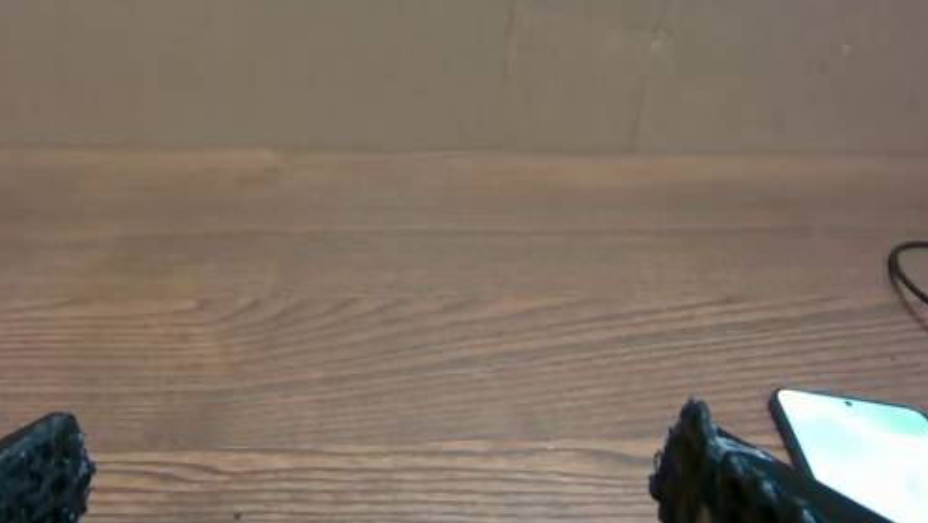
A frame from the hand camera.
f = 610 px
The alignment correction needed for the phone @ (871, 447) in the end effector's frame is 245 mm to the right and 157 mm down.
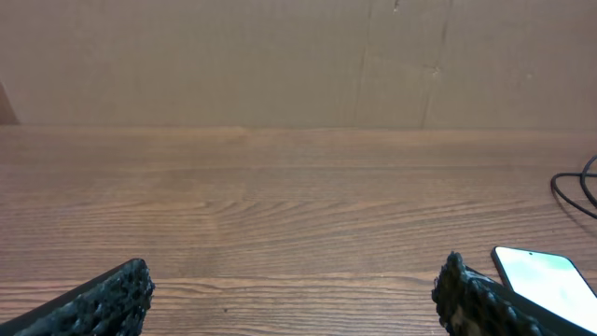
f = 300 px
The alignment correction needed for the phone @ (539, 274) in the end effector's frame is 243 mm to the right and 157 mm down.
